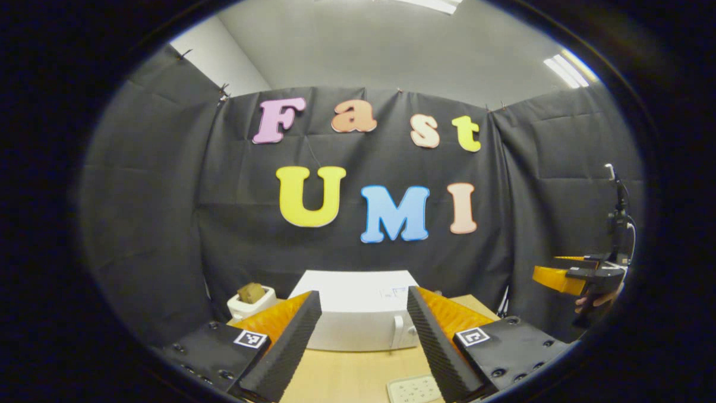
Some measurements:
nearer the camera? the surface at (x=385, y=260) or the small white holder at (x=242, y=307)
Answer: the small white holder at (x=242, y=307)
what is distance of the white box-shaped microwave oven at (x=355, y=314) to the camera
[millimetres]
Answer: about 441 millimetres
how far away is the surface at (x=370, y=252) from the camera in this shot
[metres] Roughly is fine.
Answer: about 0.95 metres
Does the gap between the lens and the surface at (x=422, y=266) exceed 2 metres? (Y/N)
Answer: N
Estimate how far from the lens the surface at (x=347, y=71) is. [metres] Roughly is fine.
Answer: about 2.16 metres
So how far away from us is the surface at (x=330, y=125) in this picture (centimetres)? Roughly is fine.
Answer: about 99 centimetres
